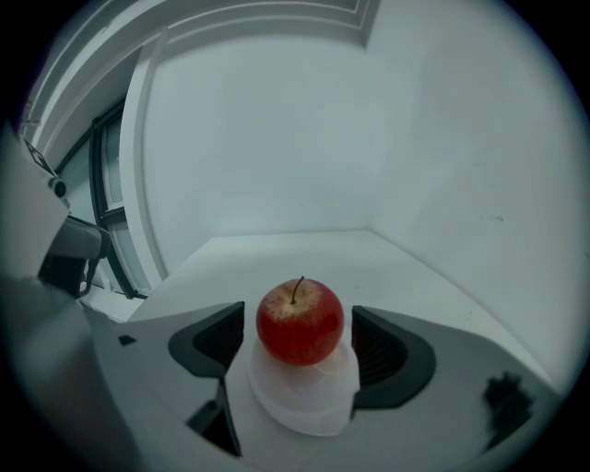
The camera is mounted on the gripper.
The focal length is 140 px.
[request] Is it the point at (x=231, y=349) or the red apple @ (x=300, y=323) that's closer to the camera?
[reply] That would be the point at (x=231, y=349).
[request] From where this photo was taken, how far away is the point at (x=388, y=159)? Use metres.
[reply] The point at (x=388, y=159) sits about 0.380 m away.
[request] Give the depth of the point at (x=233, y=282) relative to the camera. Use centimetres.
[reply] Approximately 25.0 cm.
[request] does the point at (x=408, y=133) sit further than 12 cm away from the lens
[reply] Yes.
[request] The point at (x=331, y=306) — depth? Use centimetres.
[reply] The camera is 12.3 cm from the point at (x=331, y=306).
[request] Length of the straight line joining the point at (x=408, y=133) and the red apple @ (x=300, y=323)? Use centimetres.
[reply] Best guess: 50.6 cm.
